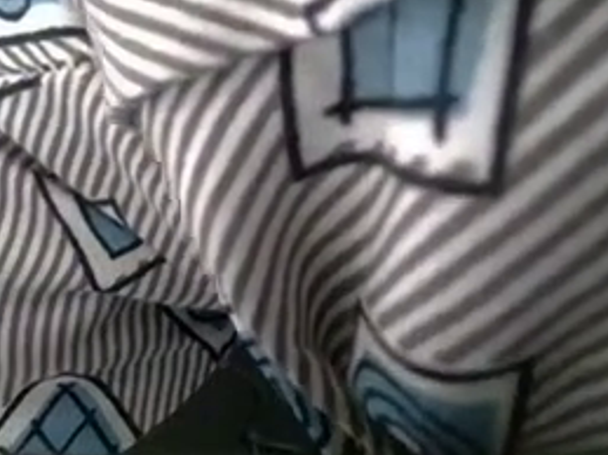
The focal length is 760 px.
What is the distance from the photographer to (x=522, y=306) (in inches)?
2.20

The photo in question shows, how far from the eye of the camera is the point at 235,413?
2.61 inches

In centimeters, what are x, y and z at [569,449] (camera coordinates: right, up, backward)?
(2.0, -1.7, -5.9)

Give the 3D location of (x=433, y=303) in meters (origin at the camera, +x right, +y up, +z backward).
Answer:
(0.010, -0.006, -0.057)

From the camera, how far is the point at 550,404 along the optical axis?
0.059 meters

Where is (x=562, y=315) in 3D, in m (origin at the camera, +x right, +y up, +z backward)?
(0.019, -0.006, -0.056)

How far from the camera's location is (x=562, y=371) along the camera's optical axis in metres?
0.058

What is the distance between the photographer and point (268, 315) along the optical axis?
0.228 ft

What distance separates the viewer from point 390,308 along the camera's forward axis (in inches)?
2.35

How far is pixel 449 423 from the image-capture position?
0.202 feet

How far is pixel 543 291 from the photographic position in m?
0.055

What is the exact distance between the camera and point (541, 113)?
0.051m
